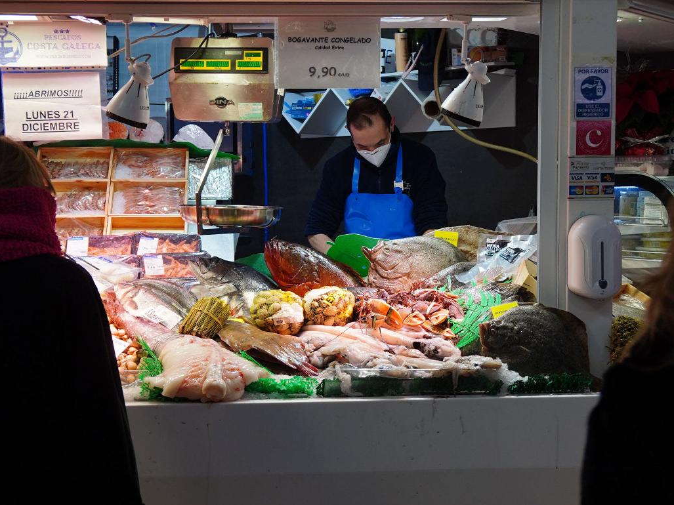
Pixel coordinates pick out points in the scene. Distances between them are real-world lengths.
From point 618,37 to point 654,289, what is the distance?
3.87m

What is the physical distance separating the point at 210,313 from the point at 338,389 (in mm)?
744

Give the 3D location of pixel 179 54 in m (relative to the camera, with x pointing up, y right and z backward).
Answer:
(1.08, -0.86, -4.01)

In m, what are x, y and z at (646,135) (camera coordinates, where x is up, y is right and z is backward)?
(0.75, 1.98, -4.77)

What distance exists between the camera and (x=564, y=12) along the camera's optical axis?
3088 mm

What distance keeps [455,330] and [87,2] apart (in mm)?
2088

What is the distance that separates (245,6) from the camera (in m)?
3.11

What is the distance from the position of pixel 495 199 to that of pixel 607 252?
4.56m

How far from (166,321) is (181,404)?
2.42ft

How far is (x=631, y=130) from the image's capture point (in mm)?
4801

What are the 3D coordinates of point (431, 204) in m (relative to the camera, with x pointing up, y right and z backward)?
(0.30, 0.60, -4.68)

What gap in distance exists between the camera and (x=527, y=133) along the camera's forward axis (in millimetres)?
7235

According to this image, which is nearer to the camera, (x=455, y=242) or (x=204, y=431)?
(x=204, y=431)

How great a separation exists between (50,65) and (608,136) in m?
2.79

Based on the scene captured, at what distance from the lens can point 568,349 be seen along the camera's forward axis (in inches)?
115

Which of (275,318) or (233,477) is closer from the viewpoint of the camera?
(233,477)

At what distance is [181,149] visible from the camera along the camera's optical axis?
6394 millimetres

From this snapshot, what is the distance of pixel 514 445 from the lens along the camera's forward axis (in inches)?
104

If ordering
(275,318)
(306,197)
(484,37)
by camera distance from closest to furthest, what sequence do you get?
1. (275,318)
2. (484,37)
3. (306,197)

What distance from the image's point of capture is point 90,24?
3.77 metres

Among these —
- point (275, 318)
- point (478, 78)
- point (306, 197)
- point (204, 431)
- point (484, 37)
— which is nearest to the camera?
point (204, 431)

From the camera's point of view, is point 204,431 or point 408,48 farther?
point 408,48

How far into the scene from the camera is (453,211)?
7695mm
